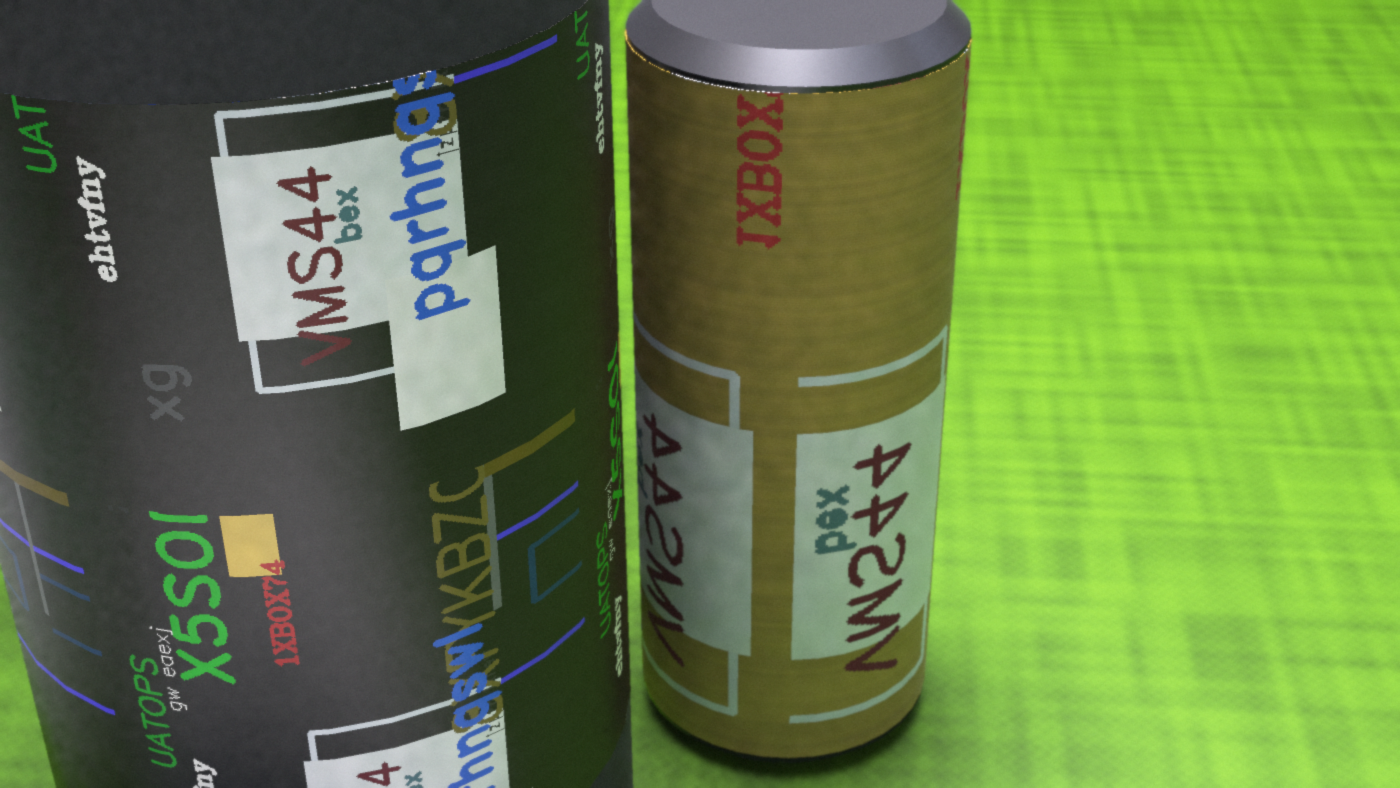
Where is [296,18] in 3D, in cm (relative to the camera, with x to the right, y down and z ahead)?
(-4.1, -3.8, 18.5)

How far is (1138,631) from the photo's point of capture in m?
0.361

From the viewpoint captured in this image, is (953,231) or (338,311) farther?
(953,231)

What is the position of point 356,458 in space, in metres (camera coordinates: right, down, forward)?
(-0.040, 0.007, 0.213)

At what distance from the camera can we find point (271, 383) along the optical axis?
20.5cm

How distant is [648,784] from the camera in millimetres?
324

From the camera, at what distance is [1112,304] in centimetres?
47.8

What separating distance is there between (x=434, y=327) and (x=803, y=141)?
0.247ft

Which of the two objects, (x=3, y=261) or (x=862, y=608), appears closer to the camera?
(x=3, y=261)

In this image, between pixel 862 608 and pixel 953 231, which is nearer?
pixel 953 231

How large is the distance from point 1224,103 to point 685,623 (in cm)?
35.6

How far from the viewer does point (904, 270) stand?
279 millimetres

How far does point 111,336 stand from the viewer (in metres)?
0.203

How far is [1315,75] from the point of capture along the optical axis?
618mm

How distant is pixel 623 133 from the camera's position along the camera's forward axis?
22.74 inches

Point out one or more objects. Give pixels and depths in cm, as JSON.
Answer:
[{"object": "can", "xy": [791, 357], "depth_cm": 28.1}]

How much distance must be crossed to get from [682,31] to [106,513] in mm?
108

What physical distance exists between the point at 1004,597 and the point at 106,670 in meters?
0.195
